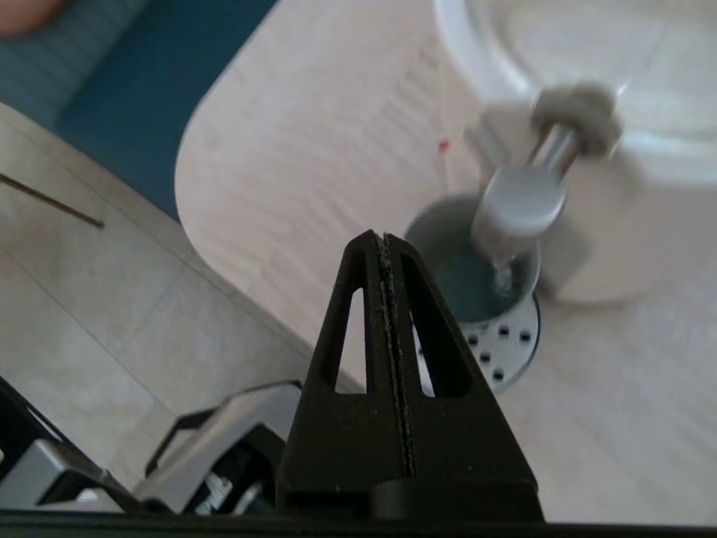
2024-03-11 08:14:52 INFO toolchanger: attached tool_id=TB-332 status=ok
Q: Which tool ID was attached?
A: The attached tool ID was TB-332.
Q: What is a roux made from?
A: Flour and fat
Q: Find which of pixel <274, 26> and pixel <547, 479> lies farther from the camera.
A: pixel <274, 26>
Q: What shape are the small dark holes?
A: Round
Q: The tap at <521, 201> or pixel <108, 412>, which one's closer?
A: the tap at <521, 201>
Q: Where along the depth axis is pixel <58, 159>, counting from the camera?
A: 172.2 centimeters
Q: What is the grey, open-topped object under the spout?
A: A metal cup
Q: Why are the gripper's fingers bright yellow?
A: They're black, not yellow.
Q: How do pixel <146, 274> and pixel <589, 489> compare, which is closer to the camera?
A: pixel <589, 489>
